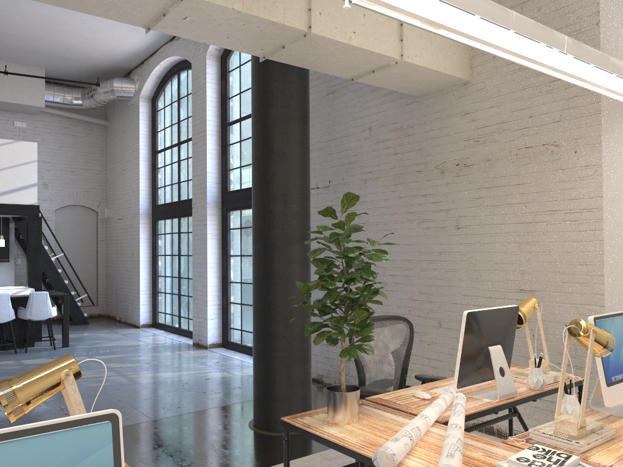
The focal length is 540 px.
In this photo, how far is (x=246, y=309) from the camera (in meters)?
8.27

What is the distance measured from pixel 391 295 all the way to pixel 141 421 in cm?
265

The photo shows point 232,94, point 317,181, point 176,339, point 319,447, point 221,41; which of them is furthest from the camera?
point 176,339

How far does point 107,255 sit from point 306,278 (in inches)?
366

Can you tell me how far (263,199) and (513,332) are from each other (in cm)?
241

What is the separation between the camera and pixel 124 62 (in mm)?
11016

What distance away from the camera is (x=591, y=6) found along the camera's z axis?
3844 mm

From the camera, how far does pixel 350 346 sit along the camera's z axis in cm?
247

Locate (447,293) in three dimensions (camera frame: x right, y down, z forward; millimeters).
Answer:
(1221, 463, 4843)

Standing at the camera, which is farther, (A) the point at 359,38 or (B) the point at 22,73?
(B) the point at 22,73

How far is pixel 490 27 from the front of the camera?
2.22m

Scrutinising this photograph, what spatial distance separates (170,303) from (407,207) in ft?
21.8

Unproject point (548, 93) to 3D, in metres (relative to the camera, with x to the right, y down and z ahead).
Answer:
(1.80, -1.13, 4.10)

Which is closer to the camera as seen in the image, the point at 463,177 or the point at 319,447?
the point at 319,447

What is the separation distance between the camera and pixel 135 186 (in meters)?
11.2

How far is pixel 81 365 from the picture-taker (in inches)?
293

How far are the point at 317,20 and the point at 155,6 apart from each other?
1064 mm

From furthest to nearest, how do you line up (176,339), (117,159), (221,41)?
(117,159) → (176,339) → (221,41)

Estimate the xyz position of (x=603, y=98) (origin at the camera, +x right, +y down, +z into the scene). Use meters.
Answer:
(2.04, -1.00, 3.78)

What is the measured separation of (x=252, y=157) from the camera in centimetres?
480

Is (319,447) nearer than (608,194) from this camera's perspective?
No

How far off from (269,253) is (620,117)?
9.24 ft

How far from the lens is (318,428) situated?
2426 millimetres
